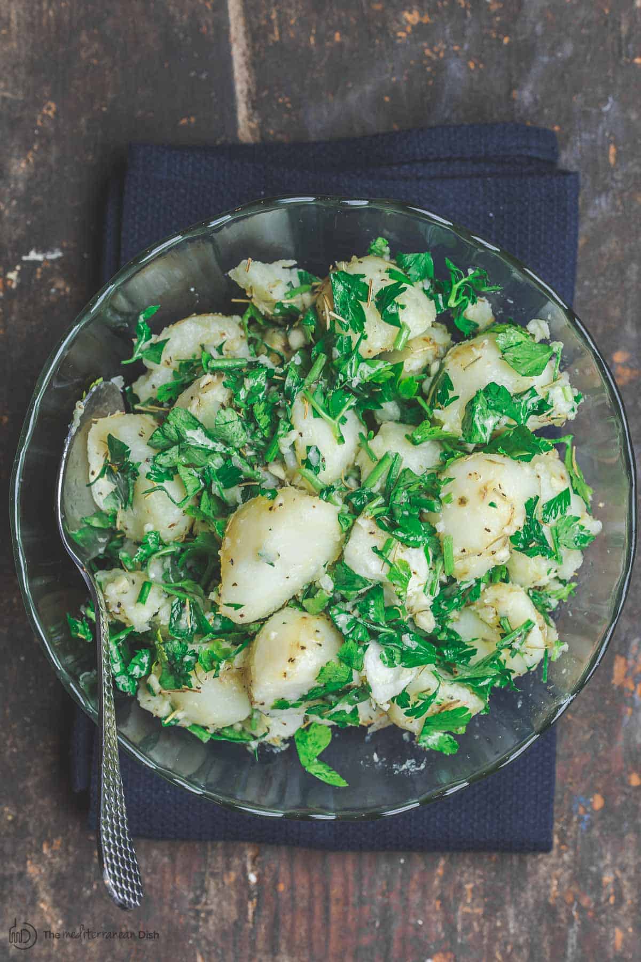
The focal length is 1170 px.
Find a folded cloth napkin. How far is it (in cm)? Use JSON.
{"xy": [435, 182], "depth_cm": 53.7}
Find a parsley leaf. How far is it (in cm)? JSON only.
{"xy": [498, 410], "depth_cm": 45.0}
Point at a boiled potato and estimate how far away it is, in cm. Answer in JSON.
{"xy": [497, 370], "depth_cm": 45.2}
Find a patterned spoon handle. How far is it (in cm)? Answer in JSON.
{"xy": [111, 786], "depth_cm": 46.6}
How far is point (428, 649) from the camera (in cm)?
45.3
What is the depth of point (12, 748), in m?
0.56
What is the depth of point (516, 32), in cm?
56.3
